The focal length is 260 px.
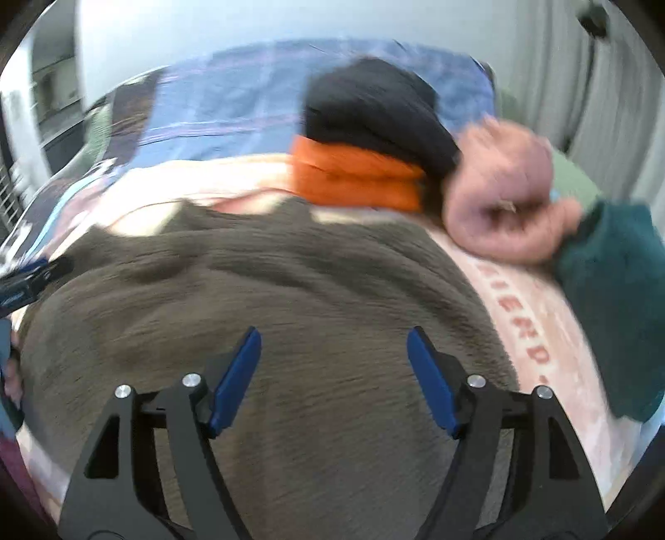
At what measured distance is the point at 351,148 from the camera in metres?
0.321

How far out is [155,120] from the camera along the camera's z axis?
766 millimetres

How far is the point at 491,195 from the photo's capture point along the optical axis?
0.244 metres

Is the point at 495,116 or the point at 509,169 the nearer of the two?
the point at 509,169

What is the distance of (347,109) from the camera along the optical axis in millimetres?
281

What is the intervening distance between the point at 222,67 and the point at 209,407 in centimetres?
118.3

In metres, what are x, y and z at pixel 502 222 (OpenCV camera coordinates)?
(0.213, -0.055, 0.259)

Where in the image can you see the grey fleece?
[291,290]

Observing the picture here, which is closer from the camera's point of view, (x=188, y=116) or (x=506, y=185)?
(x=506, y=185)

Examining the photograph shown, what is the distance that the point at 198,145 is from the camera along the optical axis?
2.520 feet

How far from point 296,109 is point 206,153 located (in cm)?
35.8

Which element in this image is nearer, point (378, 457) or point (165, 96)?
point (378, 457)

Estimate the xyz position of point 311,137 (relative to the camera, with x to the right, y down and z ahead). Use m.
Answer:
(-0.027, -0.183, 0.328)

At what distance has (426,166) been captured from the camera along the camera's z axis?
33.0 centimetres

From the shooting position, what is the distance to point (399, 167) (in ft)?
1.096

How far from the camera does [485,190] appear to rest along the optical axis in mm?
245

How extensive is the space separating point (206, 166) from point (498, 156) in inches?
27.12

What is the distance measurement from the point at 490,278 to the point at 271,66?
1030 mm
